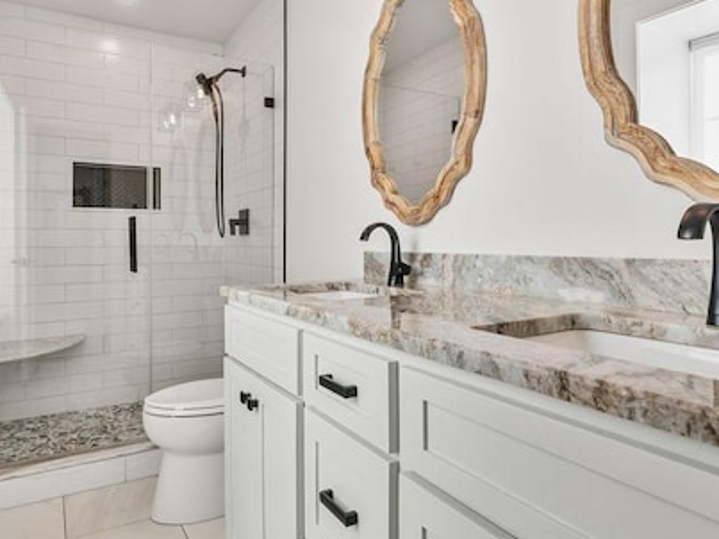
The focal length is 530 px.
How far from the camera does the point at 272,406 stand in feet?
4.63

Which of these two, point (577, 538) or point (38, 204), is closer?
point (577, 538)

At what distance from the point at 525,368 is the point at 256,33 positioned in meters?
3.04

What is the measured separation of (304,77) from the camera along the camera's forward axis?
262cm

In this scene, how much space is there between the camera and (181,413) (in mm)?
2095

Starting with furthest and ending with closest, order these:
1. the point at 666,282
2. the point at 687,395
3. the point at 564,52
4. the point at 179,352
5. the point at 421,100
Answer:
the point at 179,352 > the point at 421,100 > the point at 564,52 > the point at 666,282 > the point at 687,395

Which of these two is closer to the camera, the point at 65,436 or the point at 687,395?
the point at 687,395

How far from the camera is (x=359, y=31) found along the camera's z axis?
2.16m

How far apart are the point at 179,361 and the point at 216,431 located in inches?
37.6

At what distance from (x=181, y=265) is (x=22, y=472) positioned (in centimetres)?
122

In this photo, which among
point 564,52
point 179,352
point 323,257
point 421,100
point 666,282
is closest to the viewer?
point 666,282

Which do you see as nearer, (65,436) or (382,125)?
(382,125)

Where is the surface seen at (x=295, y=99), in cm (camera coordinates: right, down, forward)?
(-33, -88, 273)

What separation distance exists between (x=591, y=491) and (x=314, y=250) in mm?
2019

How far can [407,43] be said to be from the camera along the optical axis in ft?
6.16

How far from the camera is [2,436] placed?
8.72 feet

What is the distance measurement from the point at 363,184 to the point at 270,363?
98cm

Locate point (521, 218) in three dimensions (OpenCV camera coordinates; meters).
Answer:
(0.44, -0.14, 1.44)

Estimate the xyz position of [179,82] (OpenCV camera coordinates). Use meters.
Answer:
(-1.04, -1.07, 3.05)

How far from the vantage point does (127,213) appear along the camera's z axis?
2937 mm

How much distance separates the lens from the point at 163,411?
2.11 meters

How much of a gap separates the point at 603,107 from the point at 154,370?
2.56 m

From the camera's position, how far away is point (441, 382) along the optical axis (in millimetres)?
829
